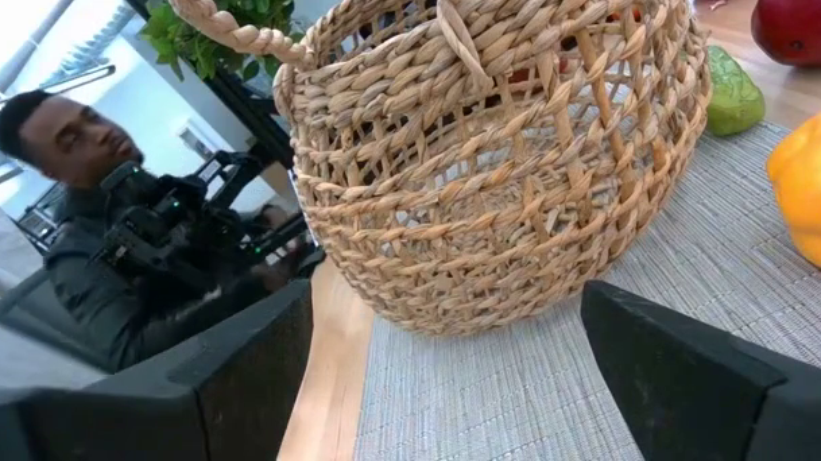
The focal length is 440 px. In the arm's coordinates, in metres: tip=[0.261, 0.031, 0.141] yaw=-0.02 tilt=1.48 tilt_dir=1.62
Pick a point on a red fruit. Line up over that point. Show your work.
Red fruit: pixel (801, 8)
Spot straight below the gripper: below the picture
Gap right in the picture: about 0.228 m
Gap up in the picture: about 0.223 m
Picture right, in the arm's axes = (cos(yaw), sin(yaw)) = (cos(-0.02), sin(-0.02)) = (1.000, -0.020)
Picture up, in the arm's axes = (-sin(yaw), cos(yaw)) = (0.020, 1.000)
Move = gap right * picture right + gap up * picture up = 0.228 * (1.000, -0.020) + 0.223 * (0.020, 1.000) = (0.232, 0.218) m
New position = tip + move = (0.261, 0.031) + (0.232, 0.218) = (0.493, 0.249) m
Distance to move = sqrt(0.232^2 + 0.218^2) = 0.318 m
Lined up before moving (within 0.02 m)? 0.318 >= 0.02, so no
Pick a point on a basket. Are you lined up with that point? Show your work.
Basket: pixel (492, 104)
Spot straight below the gripper: below the picture
Gap right in the picture: about 0.034 m
Gap up in the picture: about 0.112 m
Picture right, in the arm's axes = (cos(yaw), sin(yaw)) = (cos(-0.02), sin(-0.02)) = (1.000, -0.020)
Picture up, in the arm's axes = (-sin(yaw), cos(yaw)) = (0.020, 1.000)
Move = gap right * picture right + gap up * picture up = 0.034 * (1.000, -0.020) + 0.112 * (0.020, 1.000) = (0.036, 0.111) m
New position = tip + move = (0.261, 0.031) + (0.036, 0.111) = (0.297, 0.142) m
Distance to move = sqrt(0.036^2 + 0.111^2) = 0.117 m
Lined up (within 0.02 m)? 0.117 >= 0.02, so no
